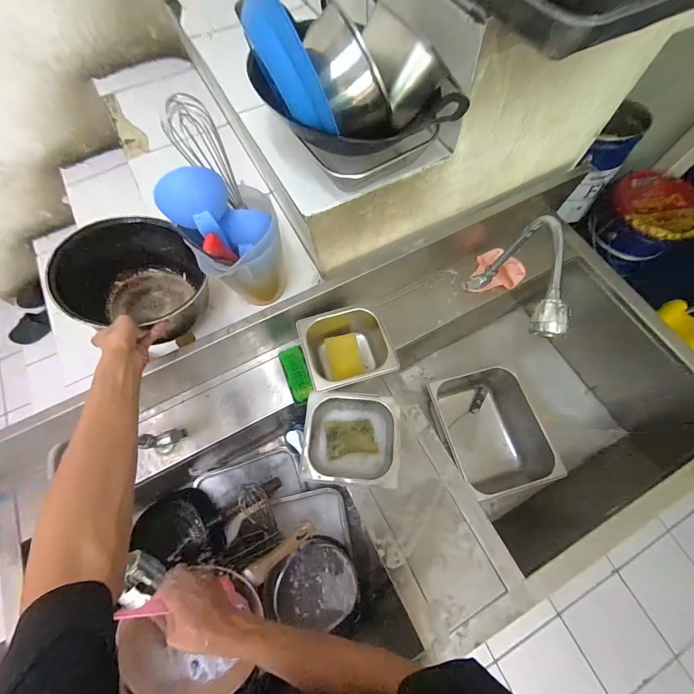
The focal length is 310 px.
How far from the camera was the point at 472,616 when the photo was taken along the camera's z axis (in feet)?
1.822

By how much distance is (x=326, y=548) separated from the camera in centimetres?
79.1

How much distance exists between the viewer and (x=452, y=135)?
0.533m

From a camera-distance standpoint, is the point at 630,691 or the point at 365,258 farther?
the point at 630,691

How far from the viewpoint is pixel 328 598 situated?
74.7cm

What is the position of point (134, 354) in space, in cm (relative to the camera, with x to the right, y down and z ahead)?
(-30.6, 1.0, 44.0)

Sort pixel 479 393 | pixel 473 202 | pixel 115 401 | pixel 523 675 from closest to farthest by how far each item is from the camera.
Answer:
pixel 115 401 < pixel 473 202 < pixel 479 393 < pixel 523 675

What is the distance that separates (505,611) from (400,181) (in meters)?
0.807

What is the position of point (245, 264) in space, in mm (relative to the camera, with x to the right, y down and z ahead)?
(-173, -141, 521)

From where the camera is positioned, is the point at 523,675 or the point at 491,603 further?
the point at 523,675

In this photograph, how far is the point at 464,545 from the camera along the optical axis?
591 millimetres

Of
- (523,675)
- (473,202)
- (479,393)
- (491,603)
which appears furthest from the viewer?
(523,675)

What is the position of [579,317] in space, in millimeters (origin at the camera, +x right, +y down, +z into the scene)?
(746, -96, 980)

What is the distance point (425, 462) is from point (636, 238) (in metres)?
1.341

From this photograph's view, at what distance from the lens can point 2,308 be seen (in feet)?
5.713

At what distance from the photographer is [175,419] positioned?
26.56 inches

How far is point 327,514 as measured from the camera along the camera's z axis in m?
0.832

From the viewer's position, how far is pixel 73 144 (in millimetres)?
1114

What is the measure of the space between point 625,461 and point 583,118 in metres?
1.000

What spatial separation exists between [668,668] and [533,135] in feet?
6.474

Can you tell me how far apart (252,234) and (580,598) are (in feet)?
6.209

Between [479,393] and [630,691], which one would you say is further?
[630,691]

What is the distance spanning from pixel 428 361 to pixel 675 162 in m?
1.532
